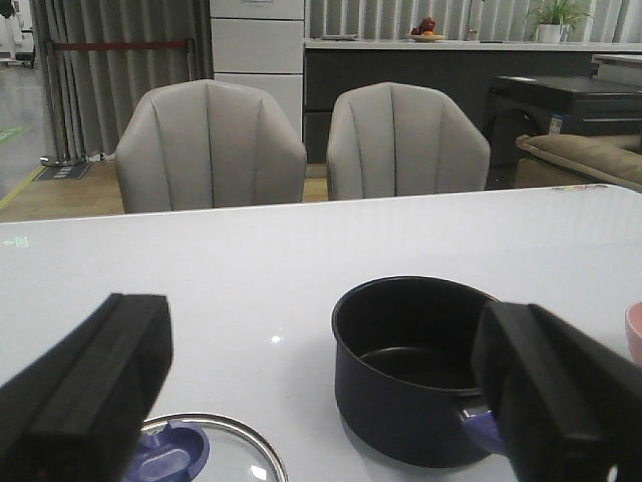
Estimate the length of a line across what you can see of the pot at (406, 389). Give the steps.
Real size: about 17.2 cm
Opposite edges: (407, 462), (413, 276)
Size in the image = sqrt((413 - 407)^2 + (462 - 276)^2) = 186 px
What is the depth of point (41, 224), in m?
0.811
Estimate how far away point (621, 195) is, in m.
1.048
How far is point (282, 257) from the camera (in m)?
0.734
